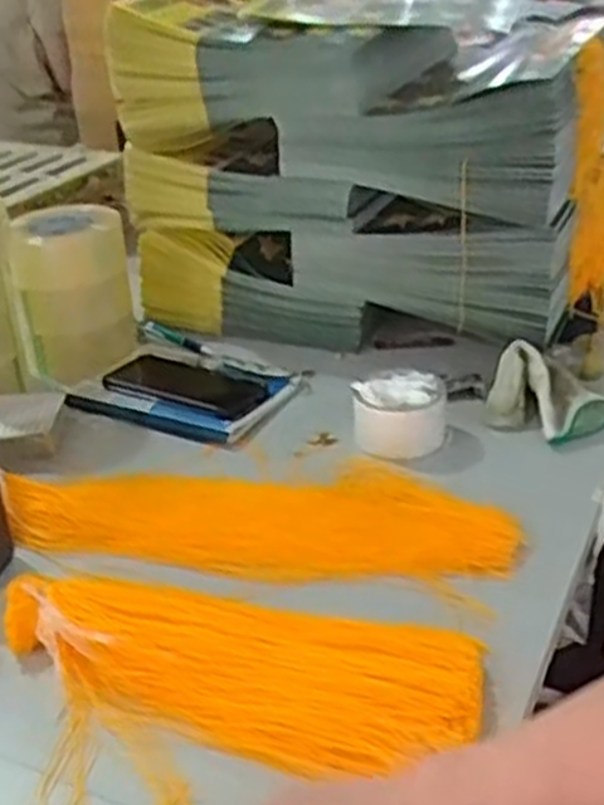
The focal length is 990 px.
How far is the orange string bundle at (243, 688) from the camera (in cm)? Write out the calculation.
Opposite edges: (6, 642), (484, 715)
Real size ≈ 32.2 cm
Size in pixels = √((484 − 6)² + (715 − 642)²) = 484 px
Distance = focal length × real size ÷ size in pixels = 990 × 32.2 ÷ 484 = 65.9 cm
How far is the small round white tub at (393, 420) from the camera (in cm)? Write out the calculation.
Opposite edges: (352, 415), (447, 415)
Real size ≈ 8.2 cm
Size in pixels = 447 − 352 = 95 px
Distance = focal length × real size ÷ size in pixels = 990 × 8.2 ÷ 95 = 85.5 cm
